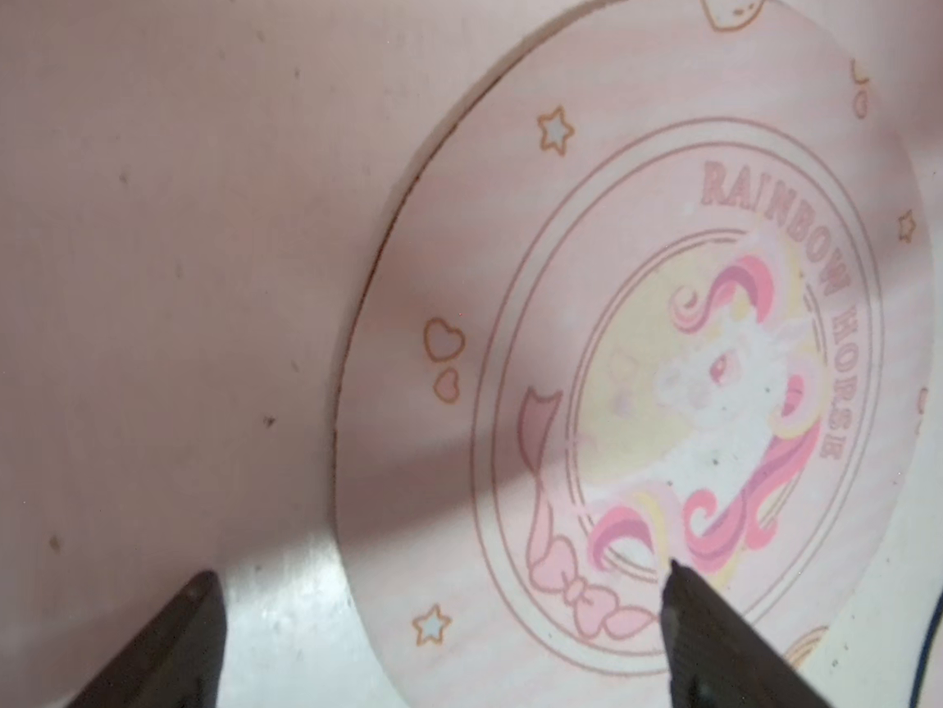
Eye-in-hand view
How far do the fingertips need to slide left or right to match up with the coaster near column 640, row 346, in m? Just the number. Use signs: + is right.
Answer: 0.047
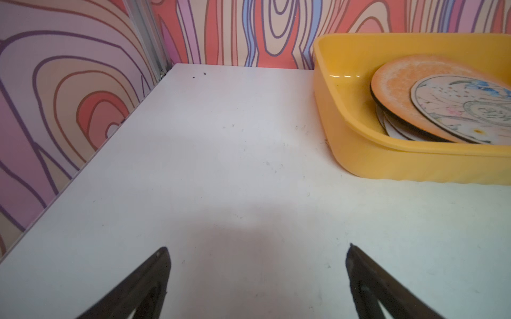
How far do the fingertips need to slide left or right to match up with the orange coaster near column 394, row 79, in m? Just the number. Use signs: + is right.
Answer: 0.224
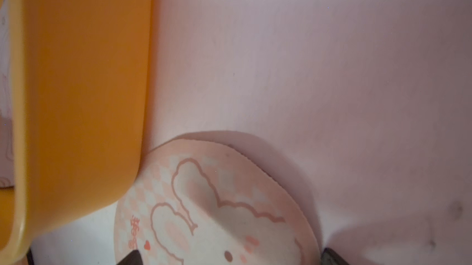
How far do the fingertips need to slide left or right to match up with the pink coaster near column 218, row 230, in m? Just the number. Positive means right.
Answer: -0.011
